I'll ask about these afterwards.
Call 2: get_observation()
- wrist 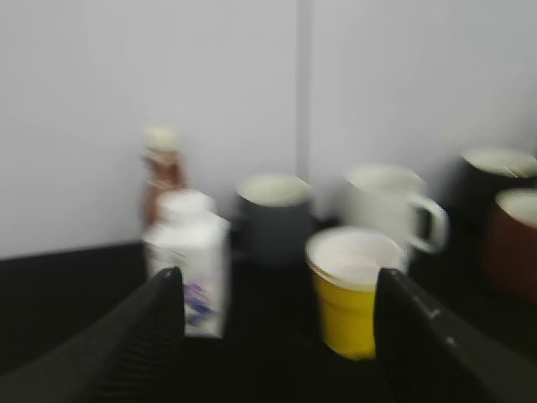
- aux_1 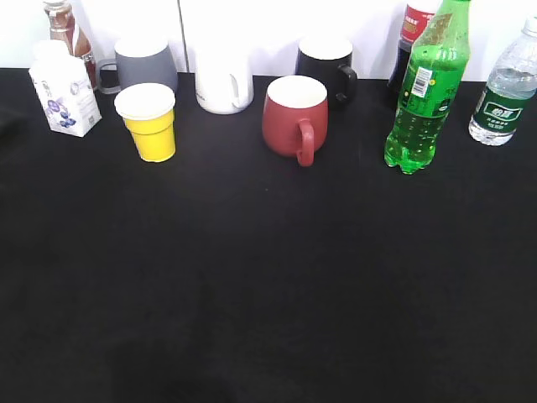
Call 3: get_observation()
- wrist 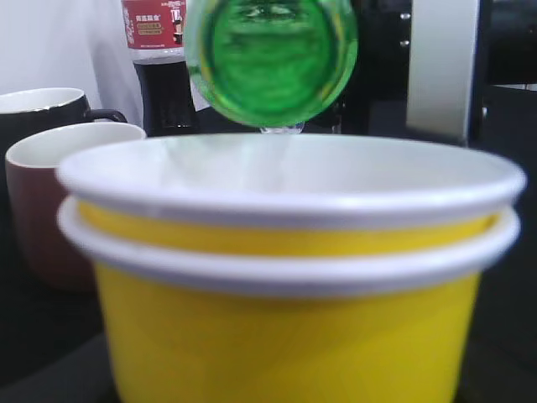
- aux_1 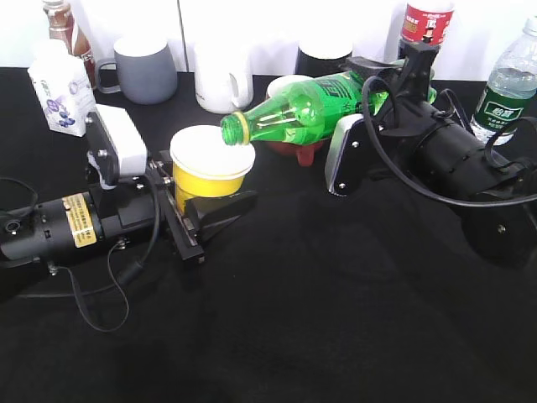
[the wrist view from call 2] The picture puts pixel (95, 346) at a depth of 7 cm.
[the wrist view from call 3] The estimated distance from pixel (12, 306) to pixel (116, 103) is 29 cm.
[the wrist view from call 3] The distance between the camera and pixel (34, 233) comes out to 22 cm.
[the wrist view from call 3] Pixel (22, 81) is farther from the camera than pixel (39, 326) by 18 cm.
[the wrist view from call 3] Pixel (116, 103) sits 46 cm from the camera.
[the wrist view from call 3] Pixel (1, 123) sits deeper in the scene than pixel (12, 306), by 9 cm.
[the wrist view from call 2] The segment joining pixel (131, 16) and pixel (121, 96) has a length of 8 cm.
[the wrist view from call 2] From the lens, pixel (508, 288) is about 36 cm away.
